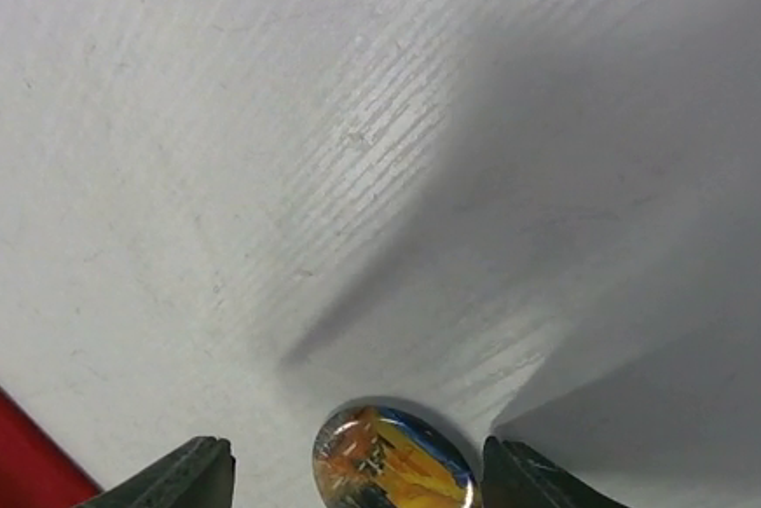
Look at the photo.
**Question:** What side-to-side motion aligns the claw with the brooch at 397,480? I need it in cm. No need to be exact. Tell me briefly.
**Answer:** 1 cm right, approximately.

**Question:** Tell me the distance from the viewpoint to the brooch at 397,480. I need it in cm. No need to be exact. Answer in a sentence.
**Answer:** I'd estimate 16 cm.

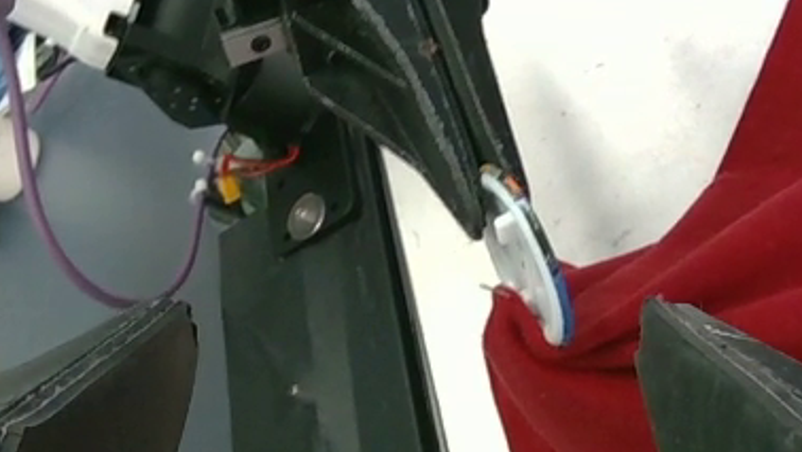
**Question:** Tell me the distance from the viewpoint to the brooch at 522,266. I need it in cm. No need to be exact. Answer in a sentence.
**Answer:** I'd estimate 17 cm.

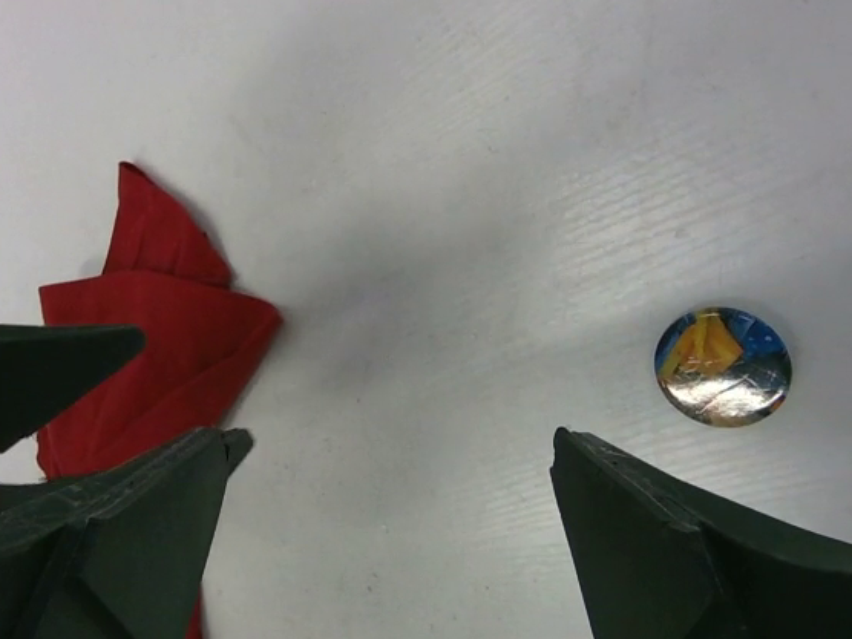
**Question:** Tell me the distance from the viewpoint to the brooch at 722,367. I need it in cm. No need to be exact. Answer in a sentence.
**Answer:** I'd estimate 21 cm.

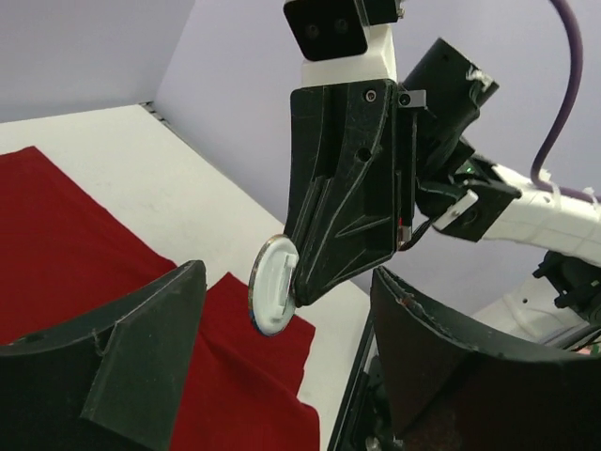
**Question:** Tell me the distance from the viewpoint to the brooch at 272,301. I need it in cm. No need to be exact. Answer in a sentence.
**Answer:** I'd estimate 15 cm.

